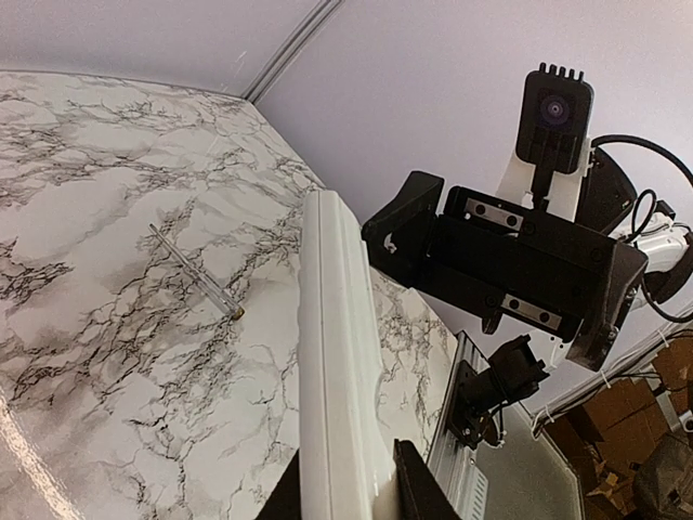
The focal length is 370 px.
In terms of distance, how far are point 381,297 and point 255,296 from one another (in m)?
0.262

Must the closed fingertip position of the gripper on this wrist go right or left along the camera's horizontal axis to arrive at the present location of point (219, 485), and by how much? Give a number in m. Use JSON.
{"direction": "left", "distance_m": 0.099}

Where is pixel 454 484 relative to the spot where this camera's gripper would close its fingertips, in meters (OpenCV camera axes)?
(0.130, 0.228, 0.312)

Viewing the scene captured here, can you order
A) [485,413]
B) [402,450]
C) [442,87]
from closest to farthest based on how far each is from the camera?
1. [402,450]
2. [485,413]
3. [442,87]

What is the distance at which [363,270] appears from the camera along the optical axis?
0.118 m

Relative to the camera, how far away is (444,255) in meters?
0.207

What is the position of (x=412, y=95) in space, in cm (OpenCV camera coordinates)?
(11.8, -34.5, 67.4)

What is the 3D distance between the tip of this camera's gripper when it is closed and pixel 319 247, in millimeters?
64

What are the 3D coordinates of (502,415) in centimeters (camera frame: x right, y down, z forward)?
(29.3, 28.8, 63.5)

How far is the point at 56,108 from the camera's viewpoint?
0.310m

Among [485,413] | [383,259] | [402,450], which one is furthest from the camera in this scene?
[485,413]

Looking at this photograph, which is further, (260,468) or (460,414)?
(460,414)

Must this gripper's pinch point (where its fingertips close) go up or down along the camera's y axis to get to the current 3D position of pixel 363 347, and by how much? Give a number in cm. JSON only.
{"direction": "up", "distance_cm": 3.3}

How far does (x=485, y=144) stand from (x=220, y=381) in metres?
0.614

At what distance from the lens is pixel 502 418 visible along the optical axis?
621mm

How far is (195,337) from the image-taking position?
297 mm

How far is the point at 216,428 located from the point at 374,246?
0.205 meters

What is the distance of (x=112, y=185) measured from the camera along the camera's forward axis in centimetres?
32.2

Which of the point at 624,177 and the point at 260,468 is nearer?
the point at 624,177

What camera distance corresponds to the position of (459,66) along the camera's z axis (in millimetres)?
626

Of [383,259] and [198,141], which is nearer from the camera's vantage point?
[383,259]

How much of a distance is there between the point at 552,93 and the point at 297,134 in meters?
0.707

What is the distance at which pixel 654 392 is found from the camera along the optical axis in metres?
0.592

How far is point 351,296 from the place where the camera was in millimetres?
100

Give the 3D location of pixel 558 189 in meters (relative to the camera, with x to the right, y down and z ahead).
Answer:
(0.110, -0.042, 0.172)

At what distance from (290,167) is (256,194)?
0.175 metres

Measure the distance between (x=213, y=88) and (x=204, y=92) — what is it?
0.219 ft
